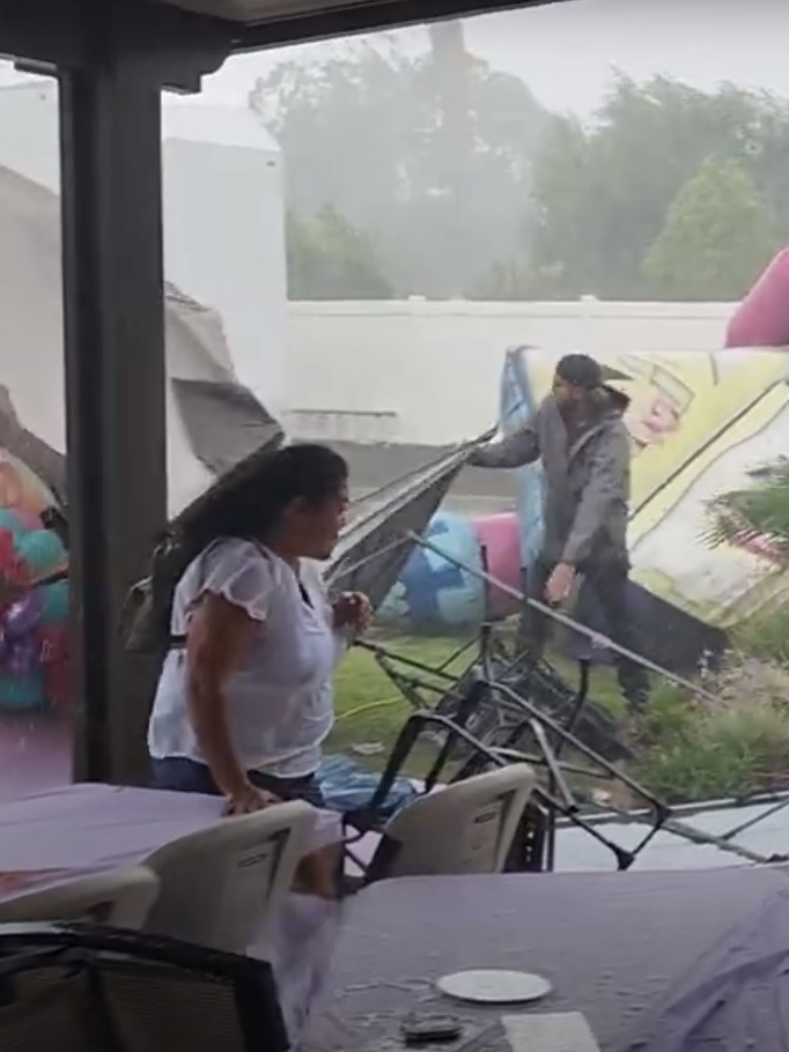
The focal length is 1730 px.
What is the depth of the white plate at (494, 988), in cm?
195.6
